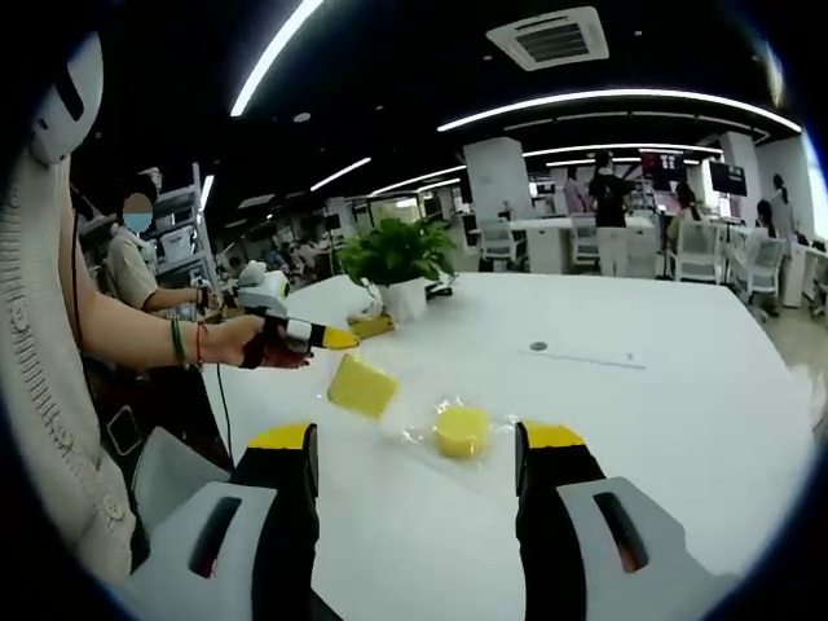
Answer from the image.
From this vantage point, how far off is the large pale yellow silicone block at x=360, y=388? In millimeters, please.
Approx. 343 mm.
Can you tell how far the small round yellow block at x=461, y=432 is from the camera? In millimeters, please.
Approx. 334 mm.
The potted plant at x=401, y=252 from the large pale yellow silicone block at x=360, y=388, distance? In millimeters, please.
Approx. 506 mm.
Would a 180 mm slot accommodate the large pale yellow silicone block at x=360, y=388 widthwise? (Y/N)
Y.
